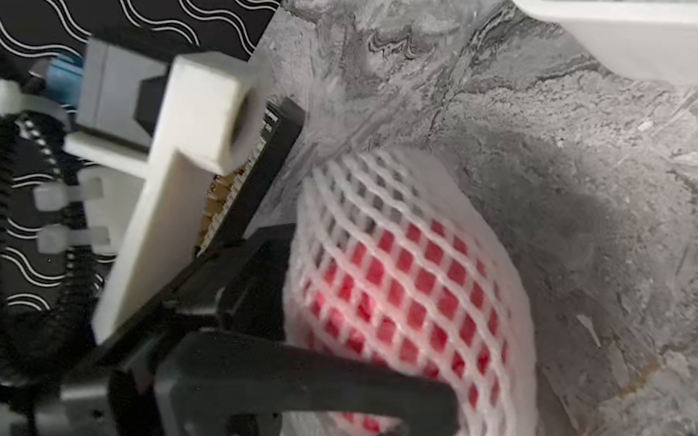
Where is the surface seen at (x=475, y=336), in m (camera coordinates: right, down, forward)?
(0.036, 0.031, 0.151)

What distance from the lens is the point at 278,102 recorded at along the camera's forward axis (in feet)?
1.658

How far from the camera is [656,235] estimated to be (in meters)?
0.178

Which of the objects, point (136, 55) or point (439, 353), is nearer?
point (439, 353)

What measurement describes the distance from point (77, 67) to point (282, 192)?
0.832 feet

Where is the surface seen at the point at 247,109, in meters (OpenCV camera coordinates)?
(-0.029, -0.031, 0.169)

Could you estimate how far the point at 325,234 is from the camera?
177 mm

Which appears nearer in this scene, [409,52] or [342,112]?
[409,52]

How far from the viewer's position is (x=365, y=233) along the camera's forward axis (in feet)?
0.558

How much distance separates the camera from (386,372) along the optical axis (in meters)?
0.150

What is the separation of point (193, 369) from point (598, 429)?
128 millimetres

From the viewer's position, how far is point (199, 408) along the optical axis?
0.158m

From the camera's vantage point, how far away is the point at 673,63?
161 mm

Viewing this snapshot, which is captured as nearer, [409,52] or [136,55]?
[136,55]

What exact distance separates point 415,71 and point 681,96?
18.5 cm

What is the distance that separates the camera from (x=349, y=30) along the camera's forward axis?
446 millimetres

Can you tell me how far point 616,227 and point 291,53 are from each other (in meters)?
0.398

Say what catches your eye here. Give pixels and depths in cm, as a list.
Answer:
- apple (397,291): 16.0 cm
